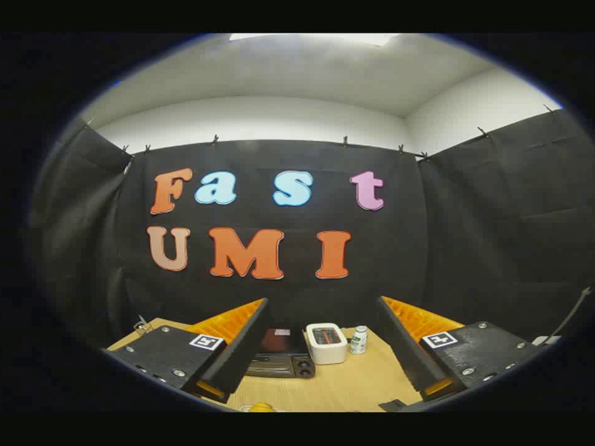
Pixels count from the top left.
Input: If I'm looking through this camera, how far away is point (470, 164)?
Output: 76.5 centimetres
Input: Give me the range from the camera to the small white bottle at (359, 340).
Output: 58.9 centimetres
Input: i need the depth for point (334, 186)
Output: 109.0 centimetres
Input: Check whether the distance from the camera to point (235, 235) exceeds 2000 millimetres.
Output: no
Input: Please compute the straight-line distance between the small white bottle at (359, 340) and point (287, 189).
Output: 89.1 centimetres
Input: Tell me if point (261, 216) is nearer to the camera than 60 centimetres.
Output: no
